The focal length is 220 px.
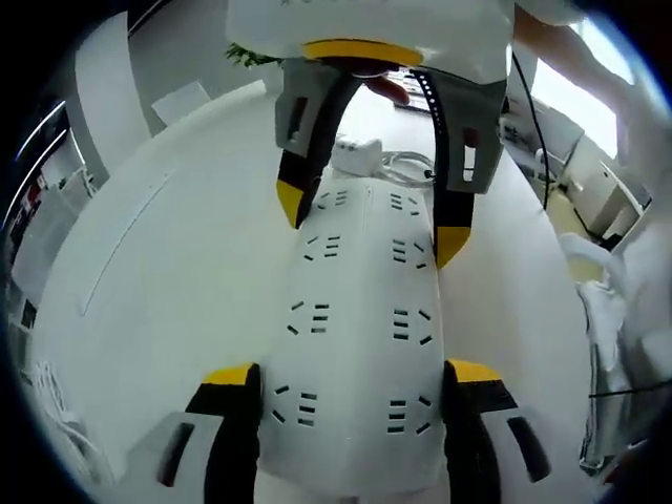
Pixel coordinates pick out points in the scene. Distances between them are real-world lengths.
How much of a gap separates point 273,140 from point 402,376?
35.5 cm

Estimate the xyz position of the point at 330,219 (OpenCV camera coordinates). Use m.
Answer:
(-0.010, -0.028, 0.146)

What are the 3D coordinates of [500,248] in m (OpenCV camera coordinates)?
(0.144, -0.014, 0.170)

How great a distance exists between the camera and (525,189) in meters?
0.231

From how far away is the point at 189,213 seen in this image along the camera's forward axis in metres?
0.209

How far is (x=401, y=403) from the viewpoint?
7.8cm

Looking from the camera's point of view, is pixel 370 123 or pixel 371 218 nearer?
pixel 371 218

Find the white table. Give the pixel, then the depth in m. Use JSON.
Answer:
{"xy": [158, 263], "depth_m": 0.170}

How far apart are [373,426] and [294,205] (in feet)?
0.442

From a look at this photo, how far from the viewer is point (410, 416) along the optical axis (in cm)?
7.4

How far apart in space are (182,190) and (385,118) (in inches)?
14.59

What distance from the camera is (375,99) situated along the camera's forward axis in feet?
1.472

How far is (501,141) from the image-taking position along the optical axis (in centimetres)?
7.0

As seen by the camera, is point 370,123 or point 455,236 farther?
point 370,123

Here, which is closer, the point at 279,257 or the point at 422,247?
the point at 422,247

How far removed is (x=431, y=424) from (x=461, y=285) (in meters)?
0.107

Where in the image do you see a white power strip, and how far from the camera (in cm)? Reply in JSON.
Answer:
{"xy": [357, 315], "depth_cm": 10.5}

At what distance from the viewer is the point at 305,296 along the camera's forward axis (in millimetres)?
117

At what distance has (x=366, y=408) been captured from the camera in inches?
2.96
